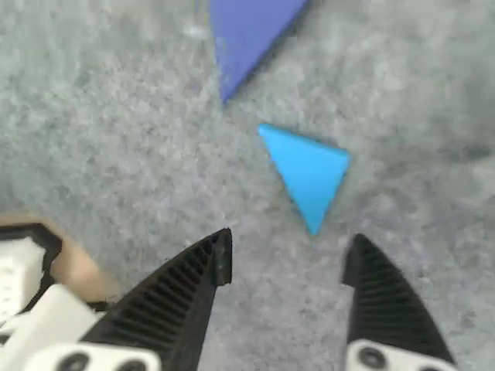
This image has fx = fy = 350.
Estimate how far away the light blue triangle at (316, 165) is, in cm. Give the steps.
Actual span ≈ 2.5 cm
Edge pixels: (284, 181), (346, 151)
Apparent span = √((346 − 284)² + (181 − 151)²) = 69 px
Distance from the camera = focal length × actual span / apparent span = 350 × 2.5 / 69 = 12.7 cm
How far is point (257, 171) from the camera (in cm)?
14.0
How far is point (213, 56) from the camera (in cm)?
12.2
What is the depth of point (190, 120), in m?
0.131
